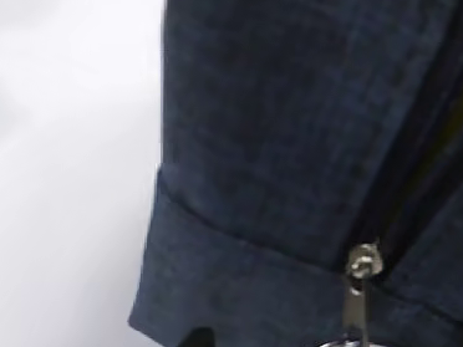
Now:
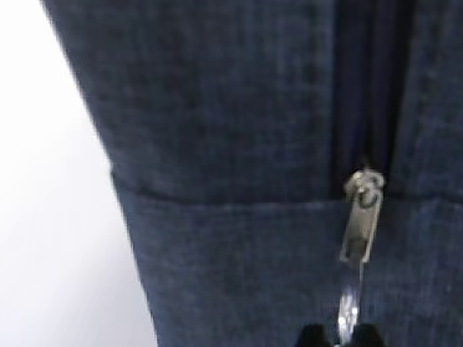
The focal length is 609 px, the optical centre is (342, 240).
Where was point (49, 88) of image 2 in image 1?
[129, 64]
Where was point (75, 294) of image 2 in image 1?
[126, 228]
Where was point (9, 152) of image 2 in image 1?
[88, 109]
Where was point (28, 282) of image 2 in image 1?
[88, 213]
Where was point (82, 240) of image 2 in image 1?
[139, 188]
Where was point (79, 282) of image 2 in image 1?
[131, 220]
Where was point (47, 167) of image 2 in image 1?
[119, 126]
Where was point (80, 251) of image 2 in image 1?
[136, 196]
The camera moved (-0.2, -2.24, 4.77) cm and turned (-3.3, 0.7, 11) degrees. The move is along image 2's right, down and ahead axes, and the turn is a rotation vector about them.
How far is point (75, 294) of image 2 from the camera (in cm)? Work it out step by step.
In image 1: (126, 228)
Lens distortion: small
Without the rotation = (126, 228) rotated by (3.3, -0.7, -11) degrees = (116, 235)
Shift in y = 235 - 294 = -59 px
Pixels from centre = 235 - 240 = -5 px
Depth = (focal length · move down - pixels from centre · move ahead) / shift = (609 · (-2.24) - (-5) · 4.77) / (-59) = (-1364.16 - (-23.85)) / (-59) = -1340.31 / (-59) = 22.7 cm
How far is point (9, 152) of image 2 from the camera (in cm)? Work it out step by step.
In image 1: (88, 109)
Lens distortion: small
Without the rotation = (88, 109) rotated by (3.3, -0.7, -11) degrees = (52, 124)
Shift in x = 52 - 9 = 43 px
Pixels from centre = 52 - 342 = -290 px
Depth = (focal length · move right - pixels from centre · move ahead) / shift = (609 · (-0.2) - (-290) · 4.77) / 43 = (-121.8 - (-1383.3)) / 43 = 1261.5 / 43 = 29.3 cm
